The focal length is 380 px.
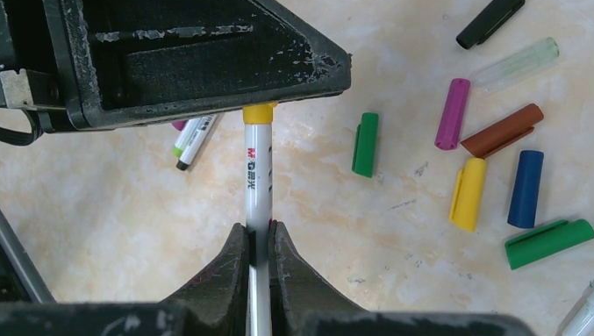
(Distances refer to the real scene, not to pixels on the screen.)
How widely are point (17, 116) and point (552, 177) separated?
1.697 ft

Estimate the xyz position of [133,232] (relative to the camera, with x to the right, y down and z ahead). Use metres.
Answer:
(-0.147, 0.057, 0.330)

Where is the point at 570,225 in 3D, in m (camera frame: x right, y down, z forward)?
(0.140, 0.029, 0.201)

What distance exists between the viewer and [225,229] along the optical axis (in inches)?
11.51

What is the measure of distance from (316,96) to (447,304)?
0.534ft

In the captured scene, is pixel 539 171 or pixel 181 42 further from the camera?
pixel 539 171

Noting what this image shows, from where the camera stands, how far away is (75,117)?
103mm

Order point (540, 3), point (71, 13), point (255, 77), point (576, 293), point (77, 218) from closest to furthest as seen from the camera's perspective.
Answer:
1. point (71, 13)
2. point (255, 77)
3. point (576, 293)
4. point (540, 3)
5. point (77, 218)

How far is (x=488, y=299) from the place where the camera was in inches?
8.56

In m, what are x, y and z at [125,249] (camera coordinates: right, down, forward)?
(-0.155, 0.074, 0.331)

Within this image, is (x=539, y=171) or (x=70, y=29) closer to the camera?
(x=70, y=29)

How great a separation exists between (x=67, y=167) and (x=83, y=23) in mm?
334

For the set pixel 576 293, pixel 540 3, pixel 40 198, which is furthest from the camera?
pixel 40 198

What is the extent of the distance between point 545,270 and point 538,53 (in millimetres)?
119

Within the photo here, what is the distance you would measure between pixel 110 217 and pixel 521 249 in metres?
0.325

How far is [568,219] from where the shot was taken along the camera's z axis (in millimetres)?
208

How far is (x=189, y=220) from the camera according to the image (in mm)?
307

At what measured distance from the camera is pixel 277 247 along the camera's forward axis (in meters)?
0.112

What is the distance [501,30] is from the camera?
23.4cm

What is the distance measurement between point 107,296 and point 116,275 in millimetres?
22

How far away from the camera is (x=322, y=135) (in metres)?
0.270

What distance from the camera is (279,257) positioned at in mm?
104

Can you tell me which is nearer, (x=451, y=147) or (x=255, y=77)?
(x=255, y=77)
